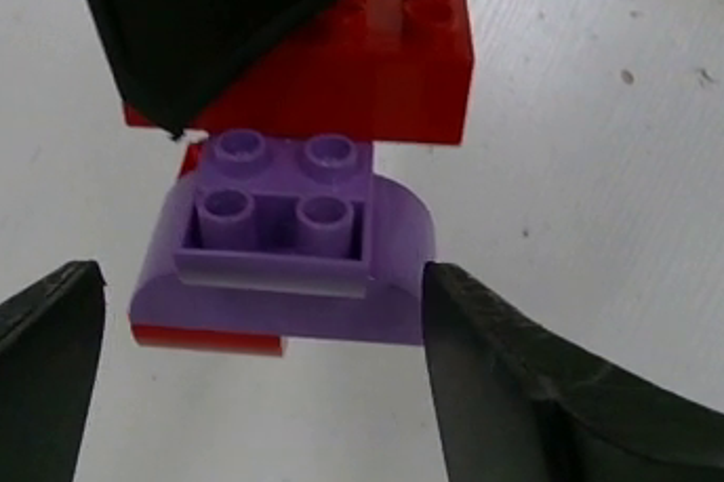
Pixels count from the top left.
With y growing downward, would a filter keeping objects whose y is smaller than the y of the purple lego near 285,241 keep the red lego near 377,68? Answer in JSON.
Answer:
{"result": "yes"}
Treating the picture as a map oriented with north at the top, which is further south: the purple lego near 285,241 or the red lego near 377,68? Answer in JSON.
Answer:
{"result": "the purple lego"}
